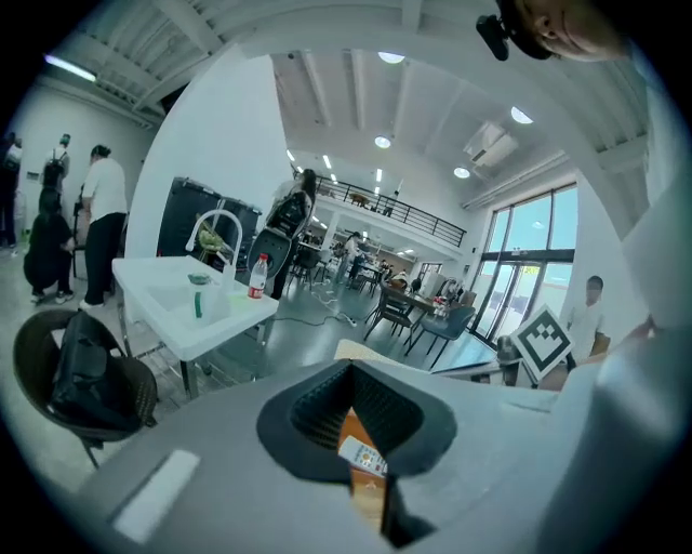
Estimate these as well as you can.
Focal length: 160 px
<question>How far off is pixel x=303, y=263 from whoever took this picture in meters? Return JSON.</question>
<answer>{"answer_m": 2.55}</answer>
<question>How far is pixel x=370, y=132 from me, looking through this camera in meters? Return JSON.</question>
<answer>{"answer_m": 4.94}</answer>
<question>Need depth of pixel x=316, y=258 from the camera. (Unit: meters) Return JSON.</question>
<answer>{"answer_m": 2.65}</answer>
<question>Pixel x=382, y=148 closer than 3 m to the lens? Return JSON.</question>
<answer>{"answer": false}</answer>
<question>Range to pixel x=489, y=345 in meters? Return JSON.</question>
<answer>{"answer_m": 3.26}</answer>
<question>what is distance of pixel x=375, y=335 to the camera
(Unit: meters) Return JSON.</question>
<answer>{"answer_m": 1.94}</answer>
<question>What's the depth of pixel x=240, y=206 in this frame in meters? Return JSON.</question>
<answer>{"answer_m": 1.92}</answer>
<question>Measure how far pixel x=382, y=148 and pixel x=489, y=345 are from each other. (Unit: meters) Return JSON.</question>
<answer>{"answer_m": 7.28}</answer>
